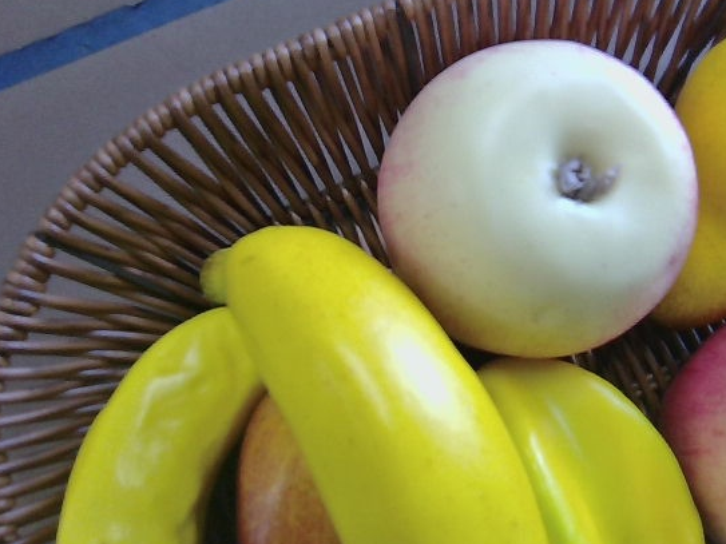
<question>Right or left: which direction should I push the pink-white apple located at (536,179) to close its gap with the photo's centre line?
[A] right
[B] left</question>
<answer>B</answer>
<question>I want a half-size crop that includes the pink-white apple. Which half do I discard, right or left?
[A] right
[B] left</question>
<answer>B</answer>
